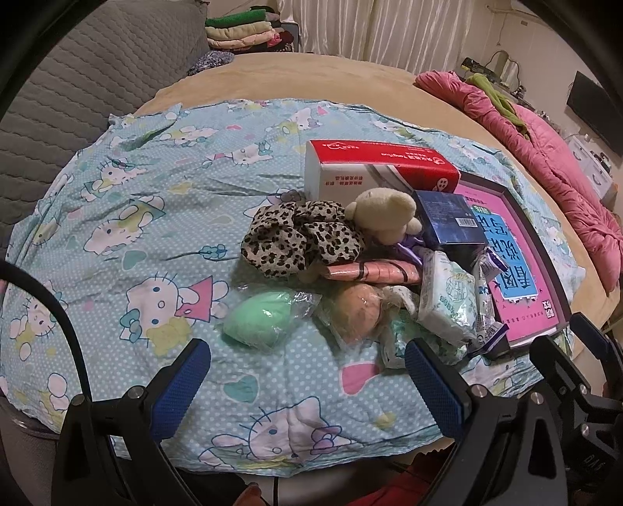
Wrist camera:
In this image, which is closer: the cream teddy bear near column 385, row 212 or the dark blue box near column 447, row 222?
The cream teddy bear
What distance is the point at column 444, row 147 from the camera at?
45.6 cm
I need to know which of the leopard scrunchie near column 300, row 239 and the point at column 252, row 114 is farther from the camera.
The point at column 252, row 114
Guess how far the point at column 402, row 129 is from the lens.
45.0 cm
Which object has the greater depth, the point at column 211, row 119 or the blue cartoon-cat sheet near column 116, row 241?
The point at column 211, row 119
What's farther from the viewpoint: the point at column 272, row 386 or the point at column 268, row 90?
The point at column 268, row 90
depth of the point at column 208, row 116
42.2 cm
